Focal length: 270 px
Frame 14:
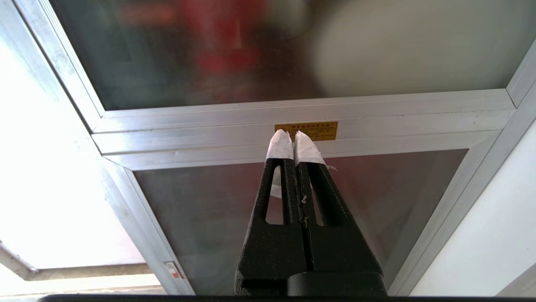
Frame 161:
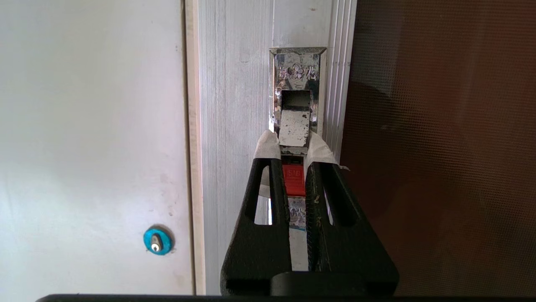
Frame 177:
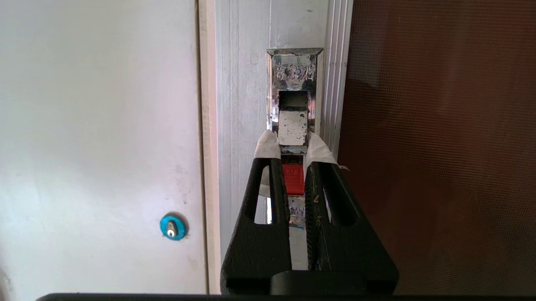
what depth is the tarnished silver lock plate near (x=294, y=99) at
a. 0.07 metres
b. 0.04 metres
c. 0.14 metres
c
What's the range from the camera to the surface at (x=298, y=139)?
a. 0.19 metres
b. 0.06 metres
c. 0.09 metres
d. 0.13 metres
d
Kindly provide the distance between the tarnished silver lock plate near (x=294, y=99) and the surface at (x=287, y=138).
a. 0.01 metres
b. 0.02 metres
b
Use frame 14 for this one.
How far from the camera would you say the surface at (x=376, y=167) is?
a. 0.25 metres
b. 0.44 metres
b
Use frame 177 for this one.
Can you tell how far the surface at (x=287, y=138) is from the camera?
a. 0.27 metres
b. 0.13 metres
b
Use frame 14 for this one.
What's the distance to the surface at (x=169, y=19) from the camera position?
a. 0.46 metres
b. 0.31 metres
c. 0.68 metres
b
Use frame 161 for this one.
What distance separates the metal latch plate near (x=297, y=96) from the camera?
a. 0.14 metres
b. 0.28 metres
a
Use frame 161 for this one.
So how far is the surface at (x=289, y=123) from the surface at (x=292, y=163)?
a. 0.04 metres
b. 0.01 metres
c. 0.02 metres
c
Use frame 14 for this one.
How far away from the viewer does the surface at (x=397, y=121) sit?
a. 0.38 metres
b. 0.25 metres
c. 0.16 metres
a
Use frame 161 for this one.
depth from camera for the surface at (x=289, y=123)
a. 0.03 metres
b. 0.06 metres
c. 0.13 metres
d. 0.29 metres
c
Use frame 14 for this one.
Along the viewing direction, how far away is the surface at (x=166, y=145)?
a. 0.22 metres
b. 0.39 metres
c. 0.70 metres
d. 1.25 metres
b
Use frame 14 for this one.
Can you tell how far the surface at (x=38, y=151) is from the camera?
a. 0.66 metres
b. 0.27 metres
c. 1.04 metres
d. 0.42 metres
a
